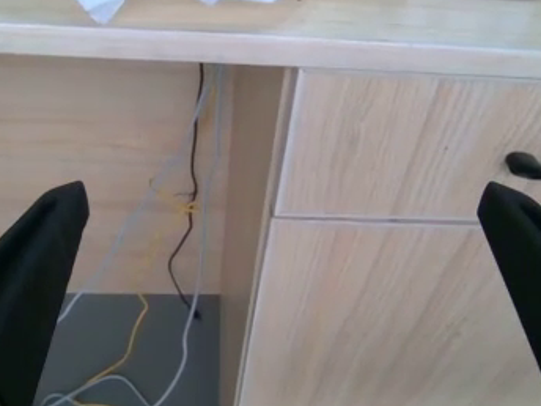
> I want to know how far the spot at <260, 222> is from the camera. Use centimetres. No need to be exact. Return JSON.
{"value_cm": 43}
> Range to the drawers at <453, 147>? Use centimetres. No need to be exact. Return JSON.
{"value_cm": 37}
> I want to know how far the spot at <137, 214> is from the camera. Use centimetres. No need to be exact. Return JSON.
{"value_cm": 106}
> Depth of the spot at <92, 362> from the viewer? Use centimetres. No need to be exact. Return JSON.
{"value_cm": 112}
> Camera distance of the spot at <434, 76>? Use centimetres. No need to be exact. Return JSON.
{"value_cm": 32}
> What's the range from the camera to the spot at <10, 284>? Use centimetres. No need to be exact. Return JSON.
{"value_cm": 9}
